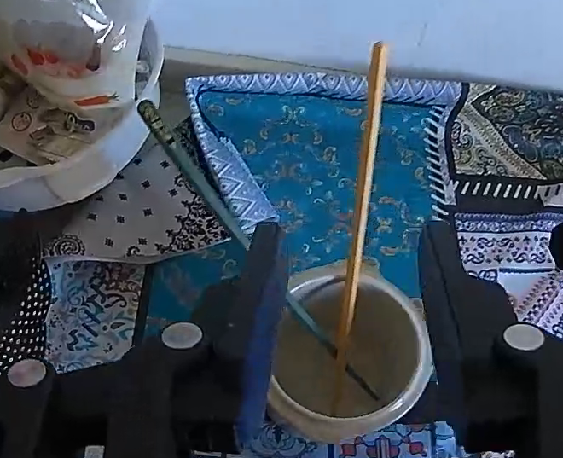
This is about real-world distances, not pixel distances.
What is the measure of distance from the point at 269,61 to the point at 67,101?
18.7cm

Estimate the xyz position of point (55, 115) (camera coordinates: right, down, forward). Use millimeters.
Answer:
(-161, -71, 340)

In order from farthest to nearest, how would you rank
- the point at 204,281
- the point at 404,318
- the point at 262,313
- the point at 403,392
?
the point at 204,281, the point at 404,318, the point at 403,392, the point at 262,313

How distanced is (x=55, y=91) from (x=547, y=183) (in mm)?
413

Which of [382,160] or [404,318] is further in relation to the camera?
[382,160]

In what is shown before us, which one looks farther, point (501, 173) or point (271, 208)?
point (501, 173)

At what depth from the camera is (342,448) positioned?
32.4 cm

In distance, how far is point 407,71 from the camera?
0.42 m

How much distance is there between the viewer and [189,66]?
0.43 meters

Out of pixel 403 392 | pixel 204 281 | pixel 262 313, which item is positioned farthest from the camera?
pixel 204 281

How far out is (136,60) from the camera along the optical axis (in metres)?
0.31

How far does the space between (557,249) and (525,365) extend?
9.6cm

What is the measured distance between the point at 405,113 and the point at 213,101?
0.17 meters

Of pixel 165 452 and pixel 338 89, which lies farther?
pixel 338 89

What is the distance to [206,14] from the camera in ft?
1.30

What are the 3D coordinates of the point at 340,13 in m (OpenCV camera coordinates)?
(0.044, -0.166, 0.379)

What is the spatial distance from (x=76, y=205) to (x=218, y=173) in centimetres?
10.8

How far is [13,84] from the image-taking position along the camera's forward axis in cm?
35.6

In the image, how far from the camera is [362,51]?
409mm

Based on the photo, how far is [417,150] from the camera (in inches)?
17.58

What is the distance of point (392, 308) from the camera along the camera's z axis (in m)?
0.28

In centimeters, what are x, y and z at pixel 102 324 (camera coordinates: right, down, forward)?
(-12.6, 7.2, 35.4)
